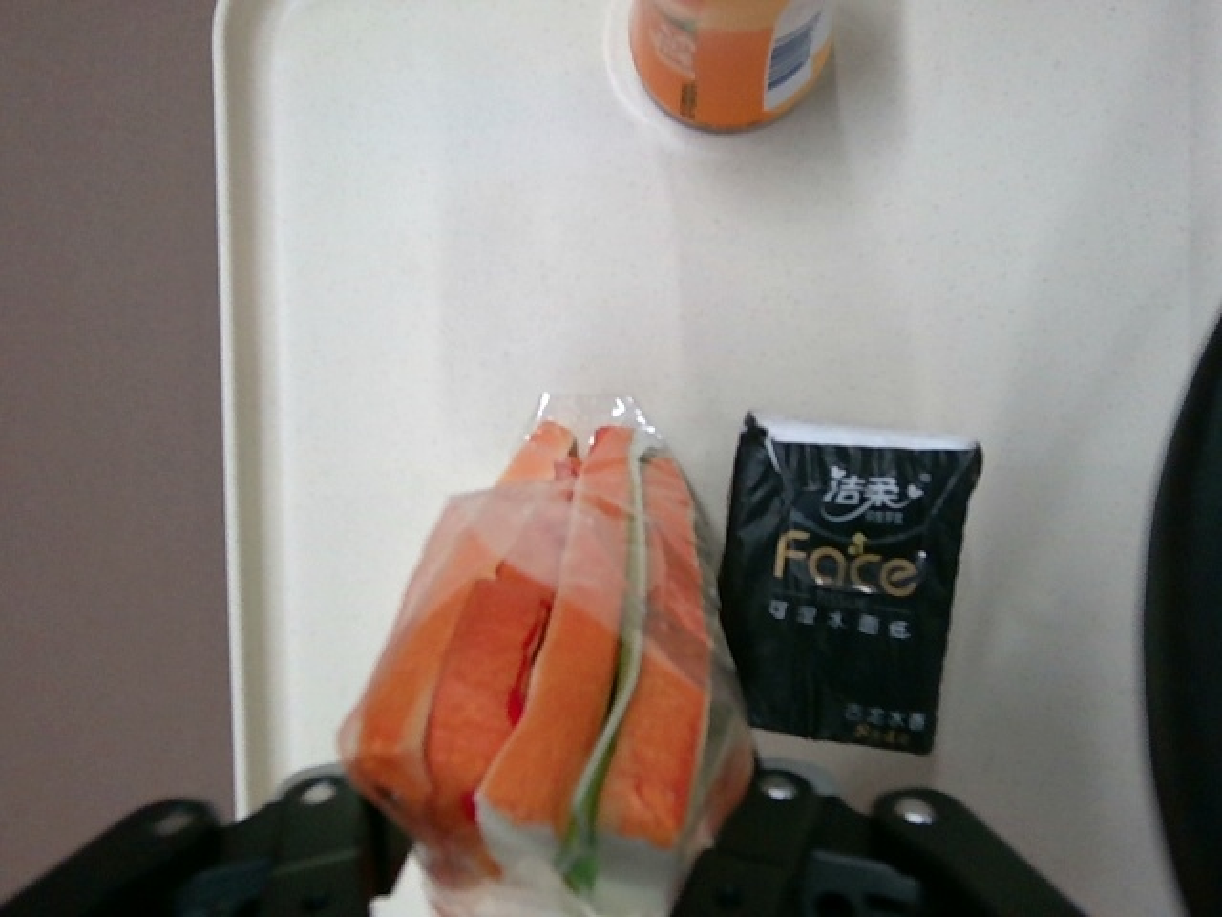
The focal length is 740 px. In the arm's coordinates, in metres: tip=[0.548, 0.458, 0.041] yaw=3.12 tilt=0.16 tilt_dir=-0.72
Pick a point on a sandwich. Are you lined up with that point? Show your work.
Sandwich: pixel (554, 660)
Spot straight below the gripper: (573, 712)
Gap right in the image ≈ 0.007 m, after correcting for the viewing angle (in raw pixels, the point is left of the landing spot)
Gap up in the image ≈ 0.026 m
Image right, in the arm's axes = (cos(yaw), sin(yaw)) = (cos(3.12), sin(3.12)) = (-1.000, 0.022)
Image up, in the arm's axes = (-sin(yaw), cos(yaw)) = (-0.022, -1.000)
Move = gap right × image right + gap up × image up = 0.007 × (-1.000, 0.022) + 0.026 × (-0.022, -1.000) = (-0.008, -0.026) m
Goal = tip + move = (0.548, 0.458) + (-0.008, -0.026) = (0.540, 0.432) m
Length of the move = √((-0.008)² + (-0.026)²) = 0.027 m
Lined up (within 0.02 m)? 0.027 ≥ 0.02, so no
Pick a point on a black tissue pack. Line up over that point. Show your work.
Black tissue pack: pixel (854, 574)
Spot straight below the gripper: (573, 712)
Gap right in the image ≈ 0.060 m
Gap up in the image ≈ 0.027 m
Image right, in the arm's axes = (cos(yaw), sin(yaw)) = (cos(3.12), sin(3.12)) = (-1.000, 0.022)
Image up, in the arm's axes = (-sin(yaw), cos(yaw)) = (-0.022, -1.000)
Move = gap right × image right + gap up × image up = 0.060 × (-1.000, 0.022) + 0.027 × (-0.022, -1.000) = (-0.061, -0.026) m
Goal = tip + move = (0.548, 0.458) + (-0.061, -0.026) = (0.487, 0.432) m
Length of the move = √((-0.061)² + (-0.026)²) = 0.066 m
Already lined up (within 0.02 m)? 0.066 ≥ 0.02, so no
